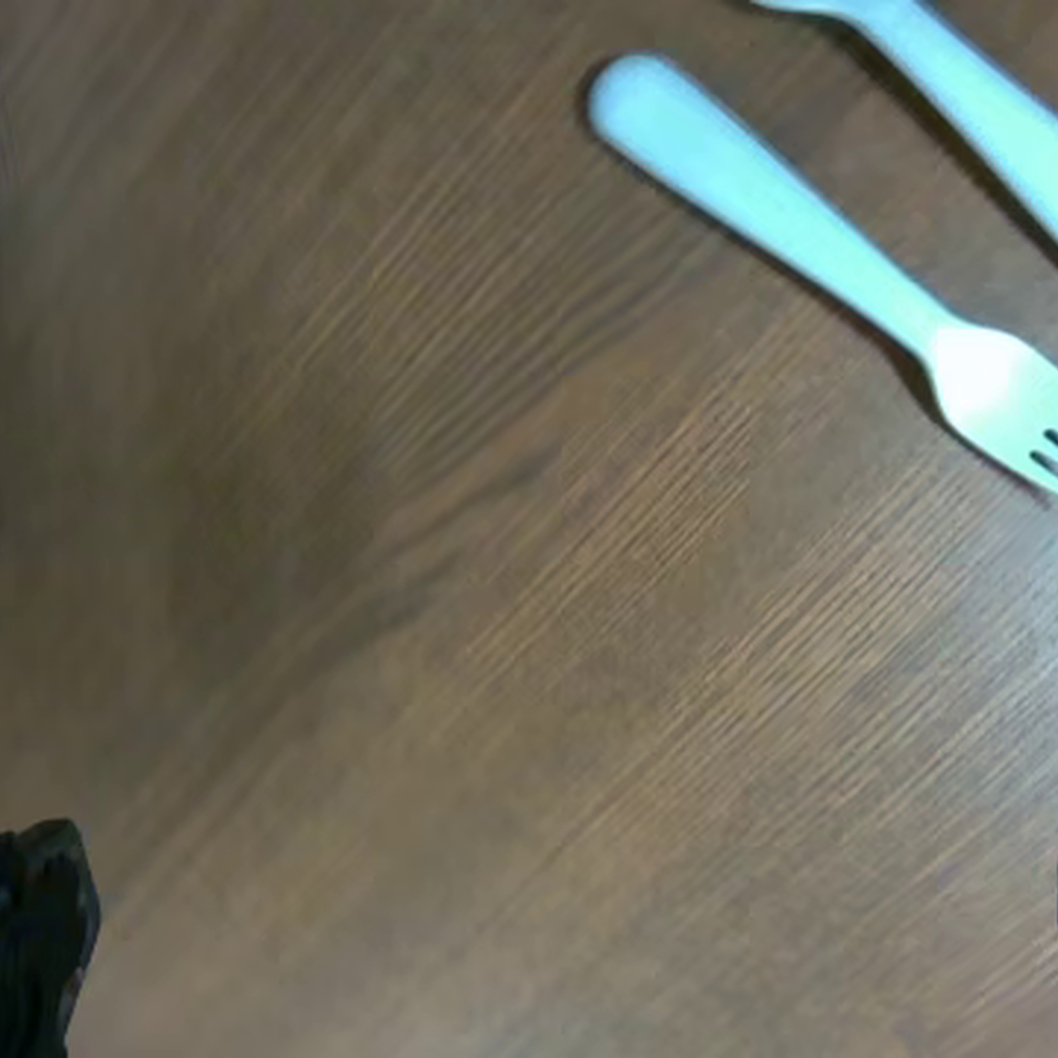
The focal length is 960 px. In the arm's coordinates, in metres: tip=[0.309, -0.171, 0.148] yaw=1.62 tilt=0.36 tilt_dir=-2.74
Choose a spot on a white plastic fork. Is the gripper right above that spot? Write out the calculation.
White plastic fork: at (1015, 407)
Where the gripper would land: (633, 607)
Gap right in the picture ≈ 0.091 m
Gap up in the picture ≈ 0.053 m
Picture right, in the arm's axes = (cos(yaw), sin(yaw)) = (cos(1.62), sin(1.62)) = (-0.049, 0.999)
Picture up, in the arm's axes = (-sin(yaw), cos(yaw)) = (-0.999, -0.049)
Move = gap right × picture right + gap up × picture up = 0.091 × (-0.049, 0.999) + 0.053 × (-0.999, -0.049) = (-0.057, 0.088) m
Target = tip + move = (0.309, -0.171) + (-0.057, 0.088) = (0.252, -0.083) m
Distance to move = √((-0.057)² + 0.088²) = 0.105 m
Lined up (within 0.02 m)? 0.105 ≥ 0.02, so no
